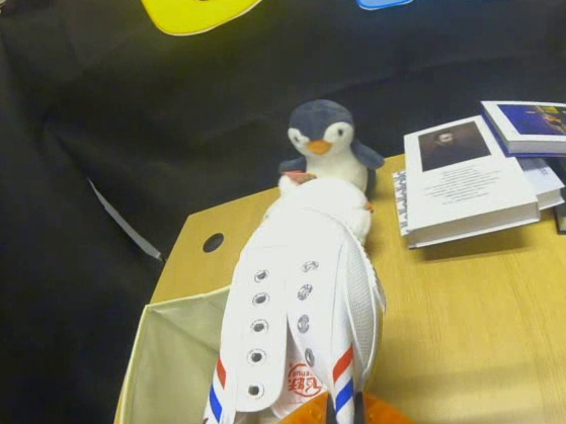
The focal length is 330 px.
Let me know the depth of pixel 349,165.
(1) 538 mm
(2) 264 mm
1
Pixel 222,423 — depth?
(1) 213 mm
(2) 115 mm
2
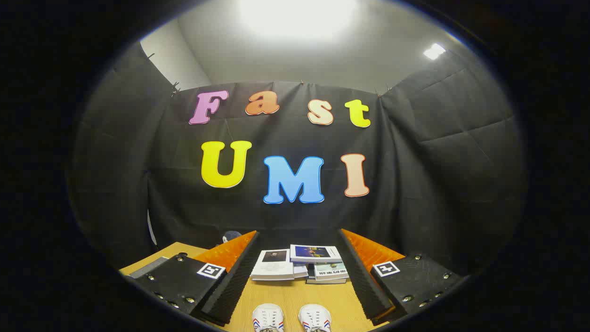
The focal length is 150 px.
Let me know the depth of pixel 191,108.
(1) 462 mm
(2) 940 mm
2
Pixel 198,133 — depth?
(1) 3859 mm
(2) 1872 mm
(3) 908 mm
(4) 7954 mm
3
